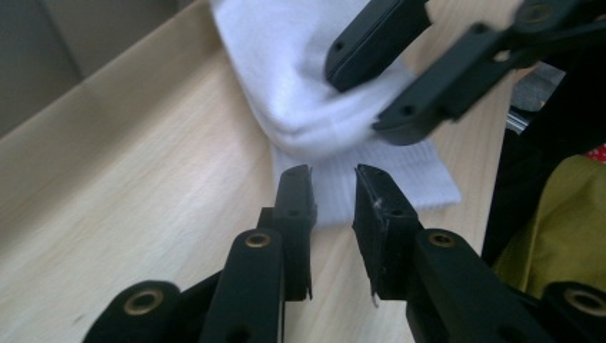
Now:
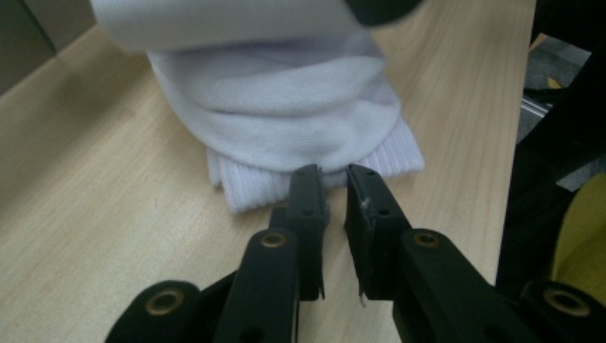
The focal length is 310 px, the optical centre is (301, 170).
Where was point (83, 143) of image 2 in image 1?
[197, 76]
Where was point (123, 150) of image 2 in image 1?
[225, 83]
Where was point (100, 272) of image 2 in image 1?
[215, 158]
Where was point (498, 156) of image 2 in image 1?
[495, 118]
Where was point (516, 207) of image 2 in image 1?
[508, 174]
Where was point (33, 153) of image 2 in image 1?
[165, 78]
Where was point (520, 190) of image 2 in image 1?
[512, 162]
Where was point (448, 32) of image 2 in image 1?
[457, 28]
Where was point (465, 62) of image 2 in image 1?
hidden
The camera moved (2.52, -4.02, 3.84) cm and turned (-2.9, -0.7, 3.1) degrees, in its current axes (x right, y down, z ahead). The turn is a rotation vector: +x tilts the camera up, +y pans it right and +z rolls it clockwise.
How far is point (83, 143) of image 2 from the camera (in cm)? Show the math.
In image 1: (197, 76)
Lens distortion: small
With the camera's turn undone = (197, 76) rotated by (2.9, 0.7, -3.1) degrees = (194, 65)
Shift in x = 194 - 83 = 111 px
Pixels from centre = 194 - 301 = -107 px
Depth = (focal length * move right - pixels from centre * move ahead) / shift = (310 * 2.52 - (-107) * 3.84) / 111 = (781.2 - (-410.88)) / 111 = 1192.08 / 111 = 10.7 cm
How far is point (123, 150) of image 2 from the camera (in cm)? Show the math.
In image 1: (225, 83)
Lens distortion: small
With the camera's turn undone = (225, 83) rotated by (2.9, 0.7, -3.1) degrees = (223, 70)
Shift in x = 223 - 123 = 100 px
Pixels from centre = 223 - 301 = -78 px
Depth = (focal length * move right - pixels from centre * move ahead) / shift = (310 * 2.52 - (-78) * 3.84) / 100 = (781.2 - (-299.52)) / 100 = 1080.72 / 100 = 10.8 cm
